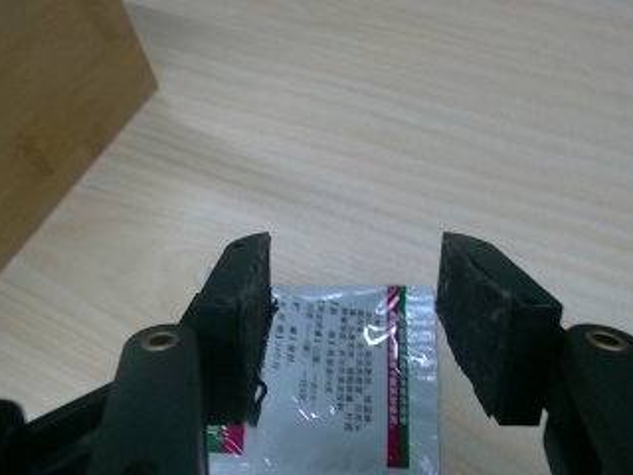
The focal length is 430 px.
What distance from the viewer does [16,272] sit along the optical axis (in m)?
0.168

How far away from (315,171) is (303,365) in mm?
84

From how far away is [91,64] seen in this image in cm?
17.5

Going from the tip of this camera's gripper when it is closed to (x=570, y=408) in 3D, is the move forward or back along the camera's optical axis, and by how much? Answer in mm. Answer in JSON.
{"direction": "back", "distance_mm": 49}

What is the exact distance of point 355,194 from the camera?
0.593 feet

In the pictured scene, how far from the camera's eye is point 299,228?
174mm

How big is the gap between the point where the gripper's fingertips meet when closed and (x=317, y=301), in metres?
0.046

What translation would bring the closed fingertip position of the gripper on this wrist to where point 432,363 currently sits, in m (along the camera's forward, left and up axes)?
(0.031, -0.029, -0.035)

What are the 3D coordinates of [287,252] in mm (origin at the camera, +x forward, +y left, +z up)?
(168, 11, -6)

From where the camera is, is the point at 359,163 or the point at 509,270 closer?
the point at 509,270

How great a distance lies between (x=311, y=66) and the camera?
0.222 meters

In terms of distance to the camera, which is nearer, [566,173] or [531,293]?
[531,293]

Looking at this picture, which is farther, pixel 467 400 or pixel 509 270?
pixel 467 400

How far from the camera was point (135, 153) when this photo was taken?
0.196 meters

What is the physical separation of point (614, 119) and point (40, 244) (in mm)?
256

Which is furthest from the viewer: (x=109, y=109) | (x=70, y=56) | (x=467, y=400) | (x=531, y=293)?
(x=109, y=109)

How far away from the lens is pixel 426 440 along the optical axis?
0.132 m

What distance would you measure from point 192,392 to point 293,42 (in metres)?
0.216

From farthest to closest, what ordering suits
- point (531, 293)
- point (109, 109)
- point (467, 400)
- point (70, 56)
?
point (109, 109) → point (70, 56) → point (467, 400) → point (531, 293)

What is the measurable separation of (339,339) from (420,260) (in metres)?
0.045

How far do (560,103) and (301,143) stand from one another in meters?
0.125

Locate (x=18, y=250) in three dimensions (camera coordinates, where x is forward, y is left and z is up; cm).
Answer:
(17.2, 11.9, -0.5)

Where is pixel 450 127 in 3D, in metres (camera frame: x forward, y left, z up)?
(0.198, -0.062, 0.051)

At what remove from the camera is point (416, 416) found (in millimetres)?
135

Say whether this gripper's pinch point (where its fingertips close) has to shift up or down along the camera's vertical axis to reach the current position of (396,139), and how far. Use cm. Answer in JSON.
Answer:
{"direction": "up", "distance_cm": 5.1}

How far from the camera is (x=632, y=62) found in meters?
0.216

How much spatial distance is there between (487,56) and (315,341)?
17.4cm
